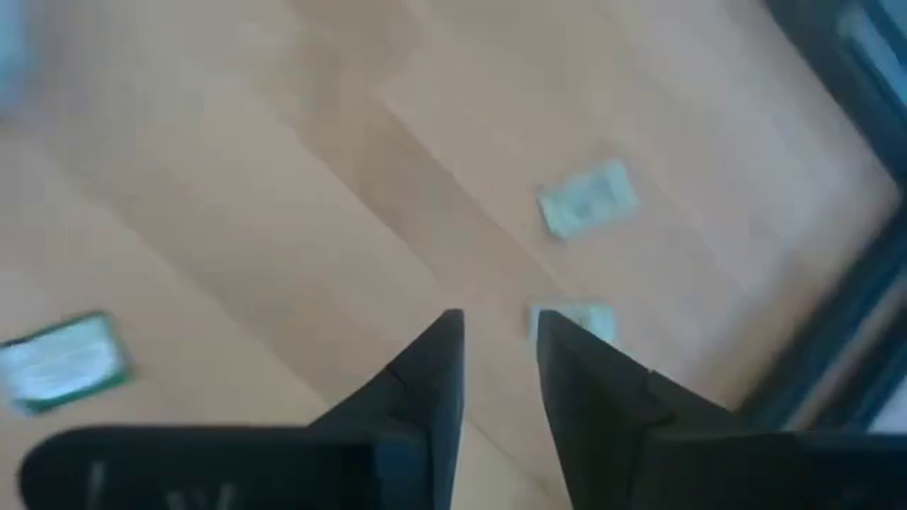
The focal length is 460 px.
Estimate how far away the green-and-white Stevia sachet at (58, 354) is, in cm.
23.0
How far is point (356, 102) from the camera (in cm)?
25.2
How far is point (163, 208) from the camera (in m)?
0.232
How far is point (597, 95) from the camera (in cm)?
28.3
